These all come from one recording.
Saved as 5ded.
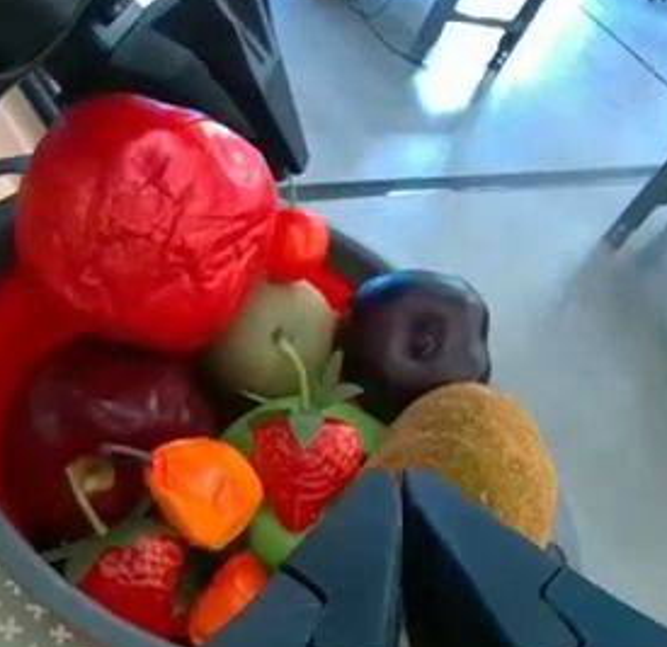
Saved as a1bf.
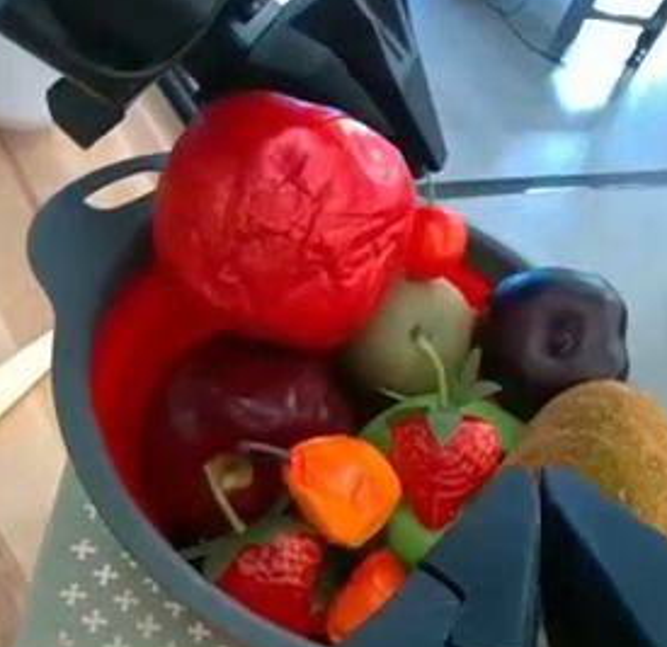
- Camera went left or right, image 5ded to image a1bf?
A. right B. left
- B
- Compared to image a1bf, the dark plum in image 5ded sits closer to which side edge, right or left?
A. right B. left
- B
